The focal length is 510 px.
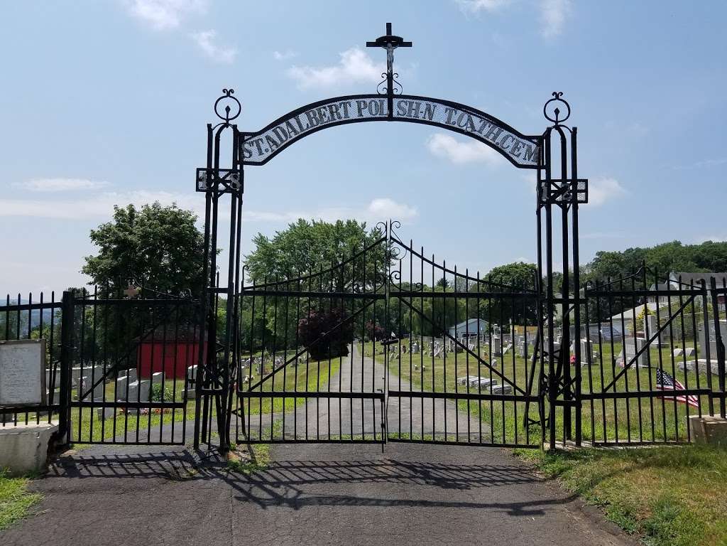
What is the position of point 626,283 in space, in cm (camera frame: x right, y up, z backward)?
(1337, -52, -2603)

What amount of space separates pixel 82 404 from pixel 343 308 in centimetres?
347

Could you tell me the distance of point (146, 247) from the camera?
30.8 meters

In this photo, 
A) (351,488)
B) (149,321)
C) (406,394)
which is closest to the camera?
(351,488)

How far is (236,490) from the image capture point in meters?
5.37

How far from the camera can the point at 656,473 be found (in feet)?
17.6

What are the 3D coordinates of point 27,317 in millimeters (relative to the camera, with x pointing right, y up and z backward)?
(-4392, -580, -6691)

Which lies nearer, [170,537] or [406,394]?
[170,537]

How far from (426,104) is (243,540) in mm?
5582

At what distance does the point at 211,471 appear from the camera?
5922 millimetres

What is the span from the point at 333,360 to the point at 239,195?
23.5 meters

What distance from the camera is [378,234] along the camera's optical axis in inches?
268

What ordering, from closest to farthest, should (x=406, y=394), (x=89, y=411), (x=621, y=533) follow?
1. (x=621, y=533)
2. (x=406, y=394)
3. (x=89, y=411)

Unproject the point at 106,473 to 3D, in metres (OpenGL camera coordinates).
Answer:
(-2.96, -2.30, -5.90)

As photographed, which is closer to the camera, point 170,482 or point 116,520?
point 116,520

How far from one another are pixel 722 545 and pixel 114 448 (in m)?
6.72

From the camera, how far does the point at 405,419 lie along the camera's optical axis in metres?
9.79

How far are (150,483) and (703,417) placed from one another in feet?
22.5

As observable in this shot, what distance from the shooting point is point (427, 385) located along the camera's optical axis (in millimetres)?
15719

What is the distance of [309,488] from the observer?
18.0 feet

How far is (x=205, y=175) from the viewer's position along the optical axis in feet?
22.3

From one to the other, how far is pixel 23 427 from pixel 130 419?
566 centimetres
